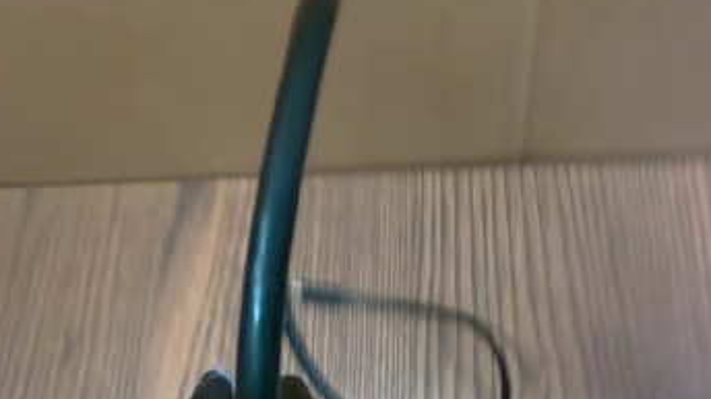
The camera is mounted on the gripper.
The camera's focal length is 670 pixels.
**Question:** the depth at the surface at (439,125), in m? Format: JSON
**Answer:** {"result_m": 0.378}

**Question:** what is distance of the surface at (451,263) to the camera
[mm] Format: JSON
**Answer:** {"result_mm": 407}

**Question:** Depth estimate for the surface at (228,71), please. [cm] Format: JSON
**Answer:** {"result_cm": 32.9}

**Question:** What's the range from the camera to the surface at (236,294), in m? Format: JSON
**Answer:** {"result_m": 0.420}

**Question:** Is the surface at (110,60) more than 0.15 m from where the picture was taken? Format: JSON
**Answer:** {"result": true}

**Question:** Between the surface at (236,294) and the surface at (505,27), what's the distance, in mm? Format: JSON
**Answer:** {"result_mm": 229}

